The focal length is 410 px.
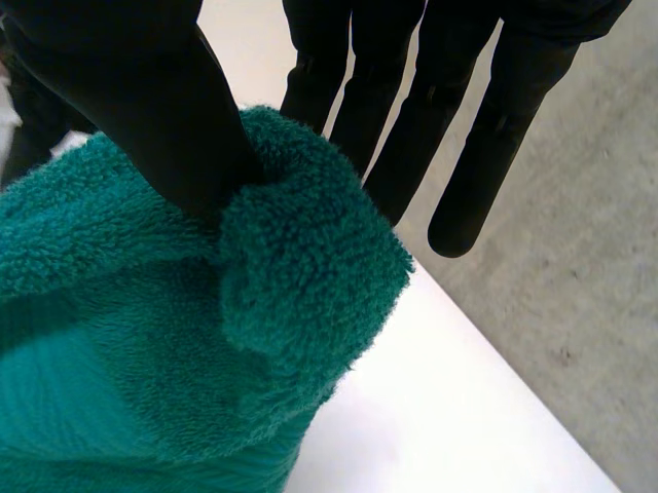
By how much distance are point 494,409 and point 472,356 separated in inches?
3.52

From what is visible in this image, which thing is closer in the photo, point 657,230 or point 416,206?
point 657,230

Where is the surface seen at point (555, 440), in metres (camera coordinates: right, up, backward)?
(0.309, -0.265, -0.538)

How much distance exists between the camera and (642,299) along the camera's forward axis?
0.52 metres

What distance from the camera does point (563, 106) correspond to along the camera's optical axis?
0.58m

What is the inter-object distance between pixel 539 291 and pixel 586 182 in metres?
0.17

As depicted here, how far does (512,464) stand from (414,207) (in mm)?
443

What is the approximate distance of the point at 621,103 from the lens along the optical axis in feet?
1.75

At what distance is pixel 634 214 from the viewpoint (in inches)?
20.65

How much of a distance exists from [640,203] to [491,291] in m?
0.23

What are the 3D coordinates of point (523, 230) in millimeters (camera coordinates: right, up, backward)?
(307, 19, -624)

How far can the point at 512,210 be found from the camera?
0.64m

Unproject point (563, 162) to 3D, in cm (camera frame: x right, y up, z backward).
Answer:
(34.7, 11.7, -58.4)

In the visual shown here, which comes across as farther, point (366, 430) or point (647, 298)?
point (647, 298)

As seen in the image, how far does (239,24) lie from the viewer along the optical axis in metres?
0.88

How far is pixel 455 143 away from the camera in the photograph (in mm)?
703

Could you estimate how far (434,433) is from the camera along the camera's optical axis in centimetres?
44.0

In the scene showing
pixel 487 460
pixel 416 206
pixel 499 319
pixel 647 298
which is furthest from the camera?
pixel 416 206

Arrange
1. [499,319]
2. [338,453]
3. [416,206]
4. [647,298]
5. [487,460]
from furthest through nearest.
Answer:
[416,206], [499,319], [647,298], [487,460], [338,453]

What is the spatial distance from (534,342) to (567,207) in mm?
206

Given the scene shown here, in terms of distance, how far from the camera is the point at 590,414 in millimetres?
557

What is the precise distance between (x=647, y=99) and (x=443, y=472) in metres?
0.52

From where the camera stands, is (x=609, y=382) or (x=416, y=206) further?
(x=416, y=206)
